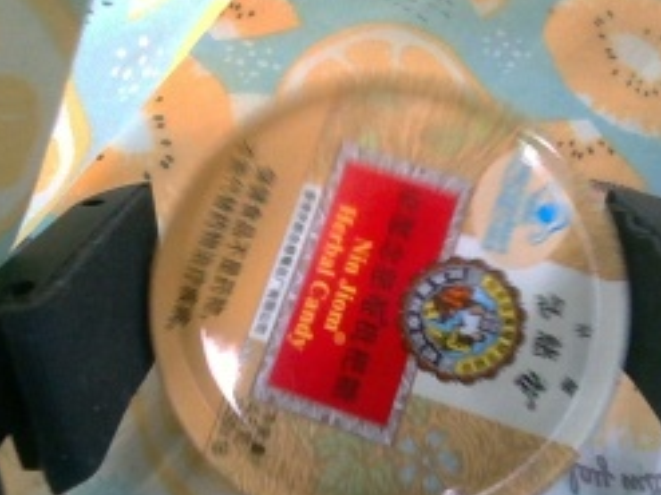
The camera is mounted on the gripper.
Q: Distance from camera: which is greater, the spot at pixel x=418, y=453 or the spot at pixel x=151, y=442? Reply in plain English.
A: Of the spot at pixel x=418, y=453 and the spot at pixel x=151, y=442, the one with the larger depth is the spot at pixel x=151, y=442.
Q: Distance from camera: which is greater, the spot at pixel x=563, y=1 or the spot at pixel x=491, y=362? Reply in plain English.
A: Of the spot at pixel x=563, y=1 and the spot at pixel x=491, y=362, the one with the larger depth is the spot at pixel x=563, y=1.
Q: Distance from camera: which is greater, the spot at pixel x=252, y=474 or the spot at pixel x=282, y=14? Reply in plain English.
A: Of the spot at pixel x=252, y=474 and the spot at pixel x=282, y=14, the one with the larger depth is the spot at pixel x=282, y=14.
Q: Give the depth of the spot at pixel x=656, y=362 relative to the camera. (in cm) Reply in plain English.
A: The distance between the lens and the spot at pixel x=656, y=362 is 8.0 cm.
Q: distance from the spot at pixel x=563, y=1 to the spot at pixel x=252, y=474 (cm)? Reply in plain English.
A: The 3D distance between the spot at pixel x=563, y=1 and the spot at pixel x=252, y=474 comes to 14.1 cm.
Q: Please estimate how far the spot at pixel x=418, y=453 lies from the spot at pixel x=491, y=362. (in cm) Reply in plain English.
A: A straight line from the spot at pixel x=418, y=453 to the spot at pixel x=491, y=362 would be 1.5 cm long.
